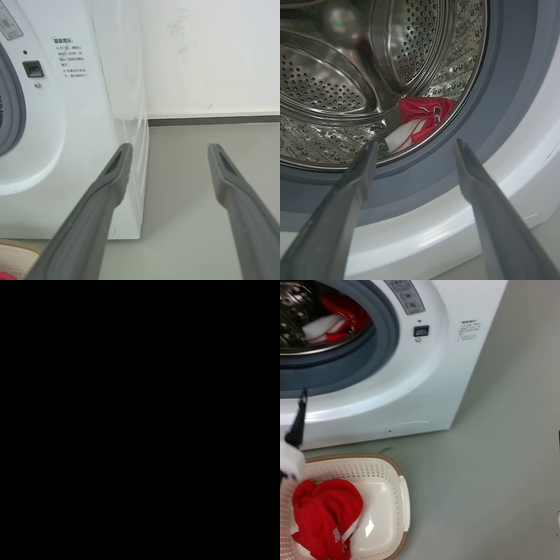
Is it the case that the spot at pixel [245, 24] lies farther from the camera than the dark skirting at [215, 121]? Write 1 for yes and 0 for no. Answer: 0
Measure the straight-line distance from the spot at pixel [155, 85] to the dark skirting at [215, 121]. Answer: About 36.3 centimeters
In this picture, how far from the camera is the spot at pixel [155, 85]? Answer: About 90.8 centimeters
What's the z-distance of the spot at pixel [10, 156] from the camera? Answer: About 40.3 centimeters
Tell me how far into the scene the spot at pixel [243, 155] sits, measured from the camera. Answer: About 77.2 centimeters
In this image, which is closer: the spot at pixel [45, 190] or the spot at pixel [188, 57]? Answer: The spot at pixel [45, 190]
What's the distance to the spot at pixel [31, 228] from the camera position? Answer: About 53.7 centimeters
